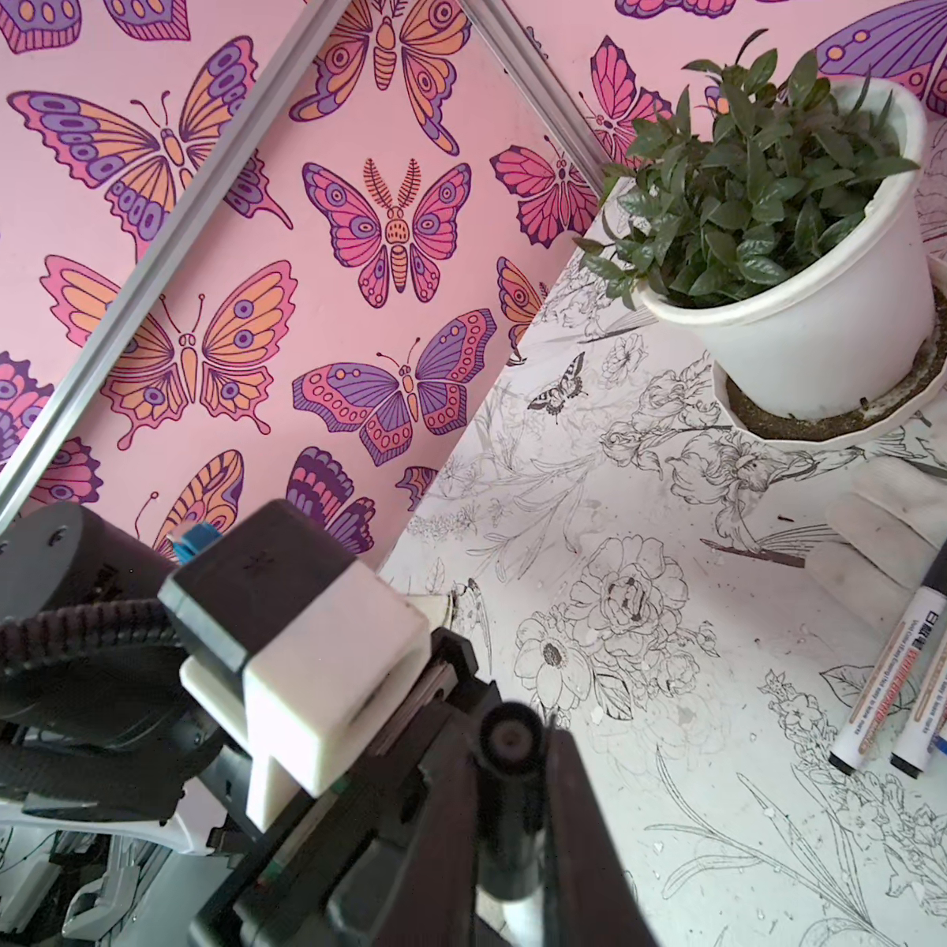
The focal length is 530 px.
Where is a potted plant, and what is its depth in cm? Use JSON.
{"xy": [769, 251], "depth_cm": 29.0}
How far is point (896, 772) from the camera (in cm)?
27.7
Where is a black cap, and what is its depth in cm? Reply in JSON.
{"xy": [943, 577], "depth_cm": 28.4}
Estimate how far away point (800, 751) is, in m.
0.31
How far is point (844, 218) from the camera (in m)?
0.29
